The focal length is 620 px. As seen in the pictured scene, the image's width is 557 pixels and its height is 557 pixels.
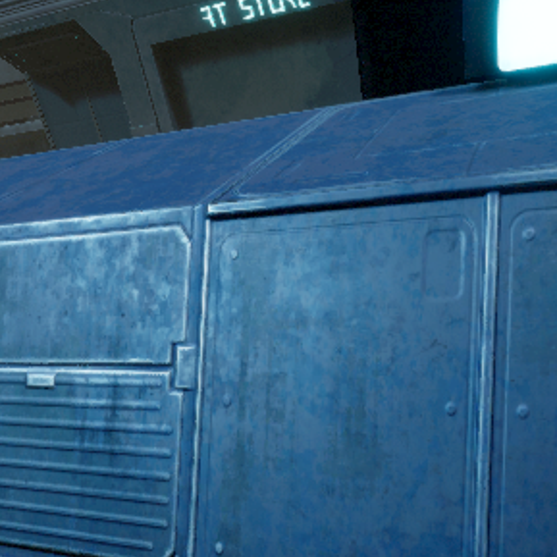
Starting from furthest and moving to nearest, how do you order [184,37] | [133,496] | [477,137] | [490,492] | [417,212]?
[184,37] → [477,137] → [133,496] → [417,212] → [490,492]

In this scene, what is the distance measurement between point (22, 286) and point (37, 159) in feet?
4.56

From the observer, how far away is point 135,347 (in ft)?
5.07

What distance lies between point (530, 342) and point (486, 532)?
0.38 meters

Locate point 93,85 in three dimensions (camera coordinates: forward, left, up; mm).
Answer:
(14028, 3890, 3865)

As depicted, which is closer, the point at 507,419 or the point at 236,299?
the point at 507,419

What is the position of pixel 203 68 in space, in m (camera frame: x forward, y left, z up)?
(12.44, 1.39, 3.73)

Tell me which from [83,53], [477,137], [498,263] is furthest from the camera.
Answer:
[83,53]

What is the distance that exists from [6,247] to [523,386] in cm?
141

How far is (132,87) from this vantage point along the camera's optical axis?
42.0ft

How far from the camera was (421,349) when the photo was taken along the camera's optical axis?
50.1 inches

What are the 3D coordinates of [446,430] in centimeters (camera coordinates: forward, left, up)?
(121, -34, -31)

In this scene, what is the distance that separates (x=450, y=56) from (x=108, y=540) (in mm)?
2394

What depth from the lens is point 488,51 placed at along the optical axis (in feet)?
7.07

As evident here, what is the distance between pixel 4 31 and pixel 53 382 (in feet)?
44.3

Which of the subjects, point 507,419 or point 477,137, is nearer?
point 507,419

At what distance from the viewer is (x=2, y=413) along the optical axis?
1670 millimetres

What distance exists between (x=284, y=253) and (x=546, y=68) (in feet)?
3.99

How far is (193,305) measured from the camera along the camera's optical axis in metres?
1.51

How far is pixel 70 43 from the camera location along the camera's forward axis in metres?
13.4

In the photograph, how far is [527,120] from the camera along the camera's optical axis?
1682mm

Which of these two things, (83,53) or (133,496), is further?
(83,53)

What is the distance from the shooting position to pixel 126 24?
12.3 m
